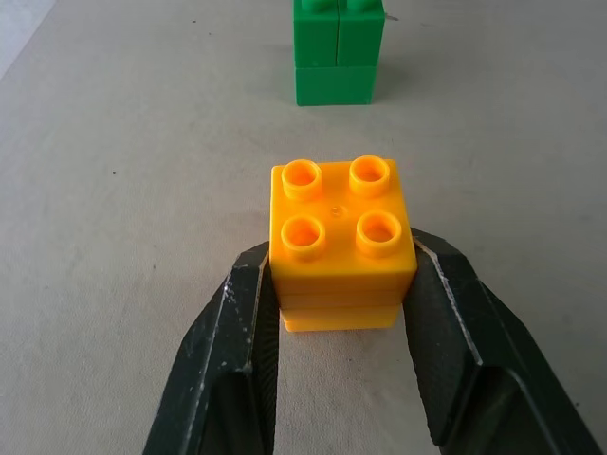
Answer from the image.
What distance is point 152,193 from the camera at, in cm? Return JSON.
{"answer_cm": 14.4}
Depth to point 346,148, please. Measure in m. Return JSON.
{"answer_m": 0.153}
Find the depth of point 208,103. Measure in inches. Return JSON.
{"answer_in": 6.6}
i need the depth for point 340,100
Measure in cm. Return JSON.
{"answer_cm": 16.3}
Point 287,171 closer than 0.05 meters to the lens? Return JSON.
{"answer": false}
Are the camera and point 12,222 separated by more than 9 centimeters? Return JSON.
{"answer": true}
